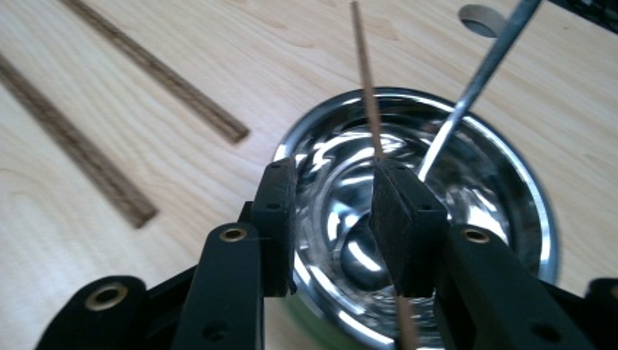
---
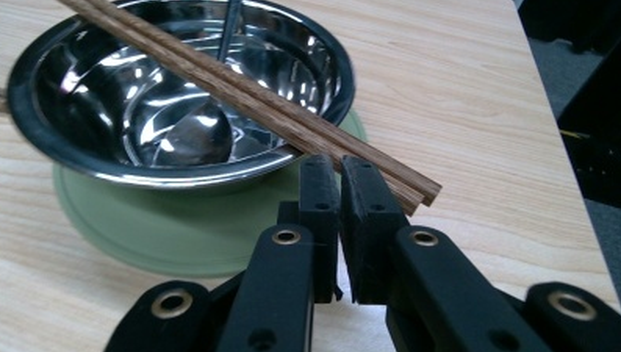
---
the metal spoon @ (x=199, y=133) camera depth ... 16.1 cm
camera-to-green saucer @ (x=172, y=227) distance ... 14.6 cm
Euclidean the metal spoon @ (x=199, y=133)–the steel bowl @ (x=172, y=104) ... 2.9 cm
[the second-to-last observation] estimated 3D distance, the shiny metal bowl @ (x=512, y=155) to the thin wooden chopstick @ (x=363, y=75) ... 12.8 cm
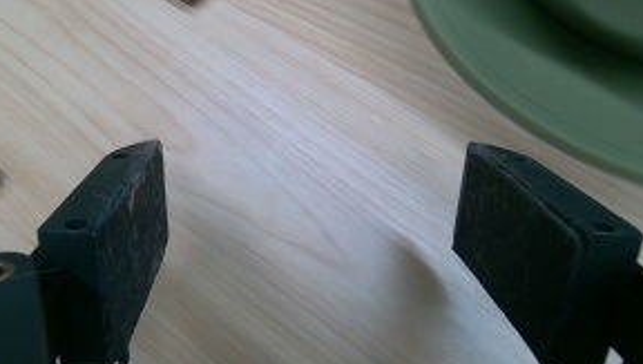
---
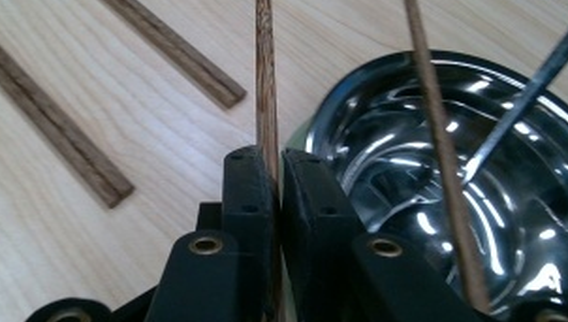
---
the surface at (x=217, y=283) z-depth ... 6.1 cm
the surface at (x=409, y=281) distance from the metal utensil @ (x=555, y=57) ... 16.8 cm
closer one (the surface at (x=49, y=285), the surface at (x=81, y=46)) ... The surface at (x=49, y=285)
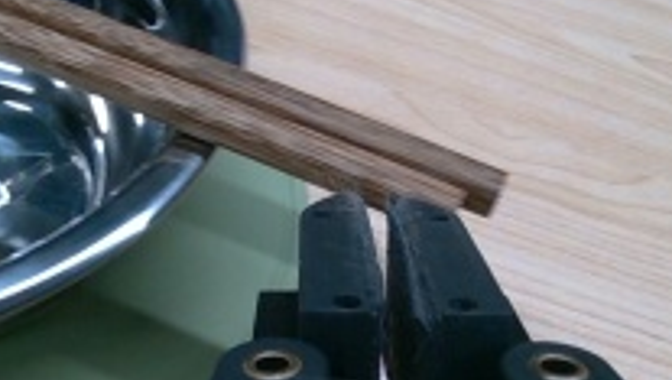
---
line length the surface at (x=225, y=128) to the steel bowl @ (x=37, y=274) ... 3.2 cm
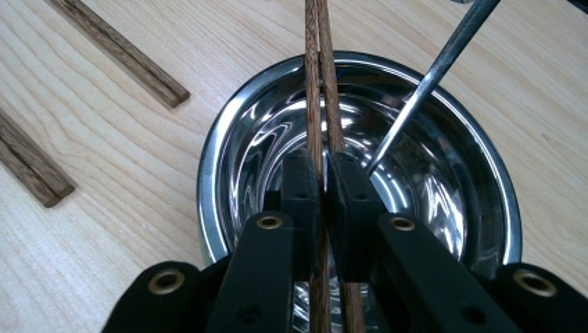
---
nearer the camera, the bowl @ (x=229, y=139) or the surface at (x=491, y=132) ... The bowl @ (x=229, y=139)
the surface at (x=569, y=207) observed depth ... 20.2 cm
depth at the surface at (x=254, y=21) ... 21.4 cm
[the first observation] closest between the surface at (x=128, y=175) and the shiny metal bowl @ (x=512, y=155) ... The shiny metal bowl @ (x=512, y=155)
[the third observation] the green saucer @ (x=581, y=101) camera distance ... 14.1 cm
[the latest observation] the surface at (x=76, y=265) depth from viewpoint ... 13.9 cm
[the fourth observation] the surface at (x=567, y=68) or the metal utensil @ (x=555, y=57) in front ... The metal utensil @ (x=555, y=57)
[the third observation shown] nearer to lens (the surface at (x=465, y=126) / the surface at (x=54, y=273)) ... The surface at (x=54, y=273)
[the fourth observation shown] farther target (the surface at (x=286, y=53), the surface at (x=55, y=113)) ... The surface at (x=286, y=53)
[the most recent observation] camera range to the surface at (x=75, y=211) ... 14.7 cm
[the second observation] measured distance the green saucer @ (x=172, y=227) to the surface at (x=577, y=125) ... 142.7 cm
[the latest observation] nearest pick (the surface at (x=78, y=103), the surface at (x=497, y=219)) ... The surface at (x=497, y=219)
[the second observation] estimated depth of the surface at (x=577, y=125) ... 116.6 cm
